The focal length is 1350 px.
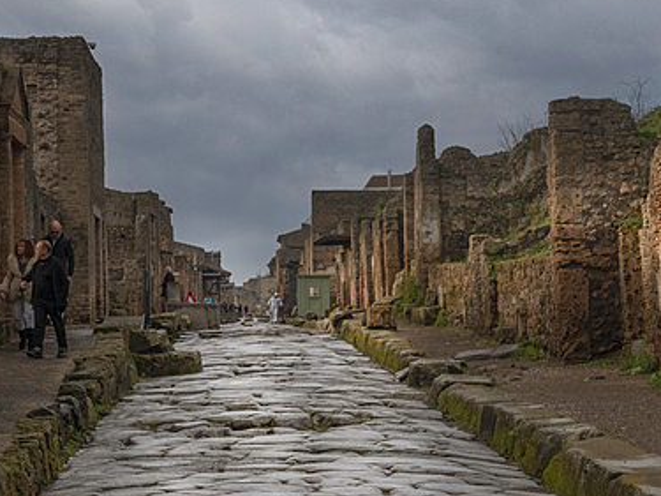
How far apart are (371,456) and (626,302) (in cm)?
729

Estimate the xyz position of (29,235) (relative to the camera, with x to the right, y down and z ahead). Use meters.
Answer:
(-4.90, -0.20, 21.75)

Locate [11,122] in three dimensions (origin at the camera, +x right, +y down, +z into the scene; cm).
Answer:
(-484, -189, 2036)

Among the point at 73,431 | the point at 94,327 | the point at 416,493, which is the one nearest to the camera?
the point at 416,493

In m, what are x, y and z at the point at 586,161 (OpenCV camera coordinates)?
(3.02, -1.02, 16.17)

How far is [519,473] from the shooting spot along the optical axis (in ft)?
27.9

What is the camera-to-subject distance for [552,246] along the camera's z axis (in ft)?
52.4

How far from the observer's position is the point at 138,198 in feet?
124

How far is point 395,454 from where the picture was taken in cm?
907

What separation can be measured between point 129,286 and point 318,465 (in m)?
26.5

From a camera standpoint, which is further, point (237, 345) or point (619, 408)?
point (237, 345)

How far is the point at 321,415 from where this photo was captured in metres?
11.3

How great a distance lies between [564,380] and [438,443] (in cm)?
402

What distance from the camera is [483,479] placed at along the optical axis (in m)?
8.15

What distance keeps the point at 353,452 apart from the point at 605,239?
756cm

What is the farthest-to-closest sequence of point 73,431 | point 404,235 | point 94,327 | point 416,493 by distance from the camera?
point 404,235 → point 94,327 → point 73,431 → point 416,493

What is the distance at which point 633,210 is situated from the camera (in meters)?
15.9

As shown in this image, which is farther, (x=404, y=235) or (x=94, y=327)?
(x=404, y=235)

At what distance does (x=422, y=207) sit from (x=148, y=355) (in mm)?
12172

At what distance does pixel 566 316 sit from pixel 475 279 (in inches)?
249

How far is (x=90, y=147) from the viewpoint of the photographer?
28.4 metres

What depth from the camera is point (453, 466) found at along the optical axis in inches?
334
